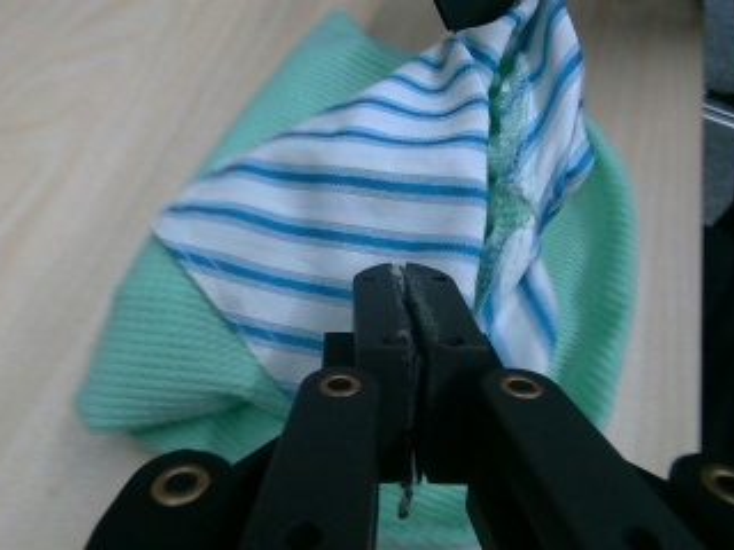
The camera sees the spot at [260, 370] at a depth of 11.1 centimetres.
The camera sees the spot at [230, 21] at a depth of 20.6 centimetres.
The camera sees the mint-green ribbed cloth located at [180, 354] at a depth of 12.1 centimetres.
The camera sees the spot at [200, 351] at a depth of 12.2 centimetres.
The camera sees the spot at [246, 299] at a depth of 12.7 centimetres.
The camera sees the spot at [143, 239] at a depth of 15.7 centimetres.
